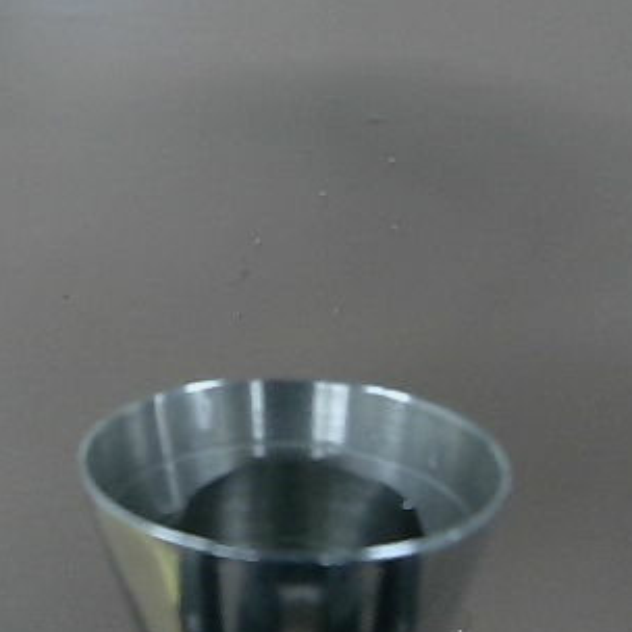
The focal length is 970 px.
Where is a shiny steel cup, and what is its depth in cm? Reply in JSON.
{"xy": [294, 527], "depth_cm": 12.8}
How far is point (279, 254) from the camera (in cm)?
54.4
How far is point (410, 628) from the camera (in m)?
0.097
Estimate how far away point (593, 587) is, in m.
0.367
